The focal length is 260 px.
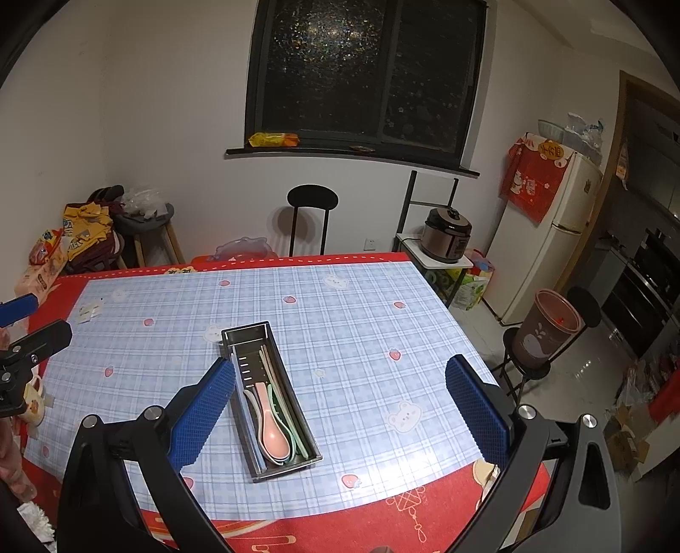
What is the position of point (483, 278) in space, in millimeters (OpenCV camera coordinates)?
(1051, -30, 1695)

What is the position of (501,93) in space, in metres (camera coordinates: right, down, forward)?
(1.092, -1.268, 1.142)

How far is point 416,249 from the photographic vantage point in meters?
1.547

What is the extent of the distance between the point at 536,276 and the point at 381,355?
5.054ft

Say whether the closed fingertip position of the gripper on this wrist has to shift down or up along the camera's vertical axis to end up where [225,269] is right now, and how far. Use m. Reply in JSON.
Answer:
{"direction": "up", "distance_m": 0.075}

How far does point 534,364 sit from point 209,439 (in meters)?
1.177

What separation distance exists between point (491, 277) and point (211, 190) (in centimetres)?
201.6

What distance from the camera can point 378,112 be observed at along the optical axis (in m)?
1.274

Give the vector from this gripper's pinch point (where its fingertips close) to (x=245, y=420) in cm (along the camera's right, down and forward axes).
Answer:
(-14.4, 17.5, 21.5)

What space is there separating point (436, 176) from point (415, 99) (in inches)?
20.55

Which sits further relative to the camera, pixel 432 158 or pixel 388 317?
pixel 432 158

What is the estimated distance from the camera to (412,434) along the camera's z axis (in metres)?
0.384

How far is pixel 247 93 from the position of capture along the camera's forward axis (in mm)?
992

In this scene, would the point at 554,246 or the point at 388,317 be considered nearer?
the point at 388,317

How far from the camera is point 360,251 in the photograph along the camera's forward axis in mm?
1721

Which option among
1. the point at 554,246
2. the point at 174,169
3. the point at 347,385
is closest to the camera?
the point at 347,385

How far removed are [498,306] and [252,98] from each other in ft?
6.971

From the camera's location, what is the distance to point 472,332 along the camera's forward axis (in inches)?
64.79

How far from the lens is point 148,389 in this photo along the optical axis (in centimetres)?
36.8

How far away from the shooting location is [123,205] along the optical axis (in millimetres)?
875

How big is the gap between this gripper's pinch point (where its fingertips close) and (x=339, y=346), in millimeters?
408

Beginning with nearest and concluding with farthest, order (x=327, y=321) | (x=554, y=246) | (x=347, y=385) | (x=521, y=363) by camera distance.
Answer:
1. (x=347, y=385)
2. (x=327, y=321)
3. (x=521, y=363)
4. (x=554, y=246)

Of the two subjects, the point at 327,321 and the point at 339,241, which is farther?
the point at 339,241

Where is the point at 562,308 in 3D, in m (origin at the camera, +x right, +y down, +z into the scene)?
(0.961, 0.108, 0.810)

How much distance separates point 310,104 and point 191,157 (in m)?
0.683

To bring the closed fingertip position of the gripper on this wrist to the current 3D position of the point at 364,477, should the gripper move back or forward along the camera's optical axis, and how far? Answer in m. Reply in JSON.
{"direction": "forward", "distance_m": 0.189}

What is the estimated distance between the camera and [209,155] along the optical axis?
1.094 meters
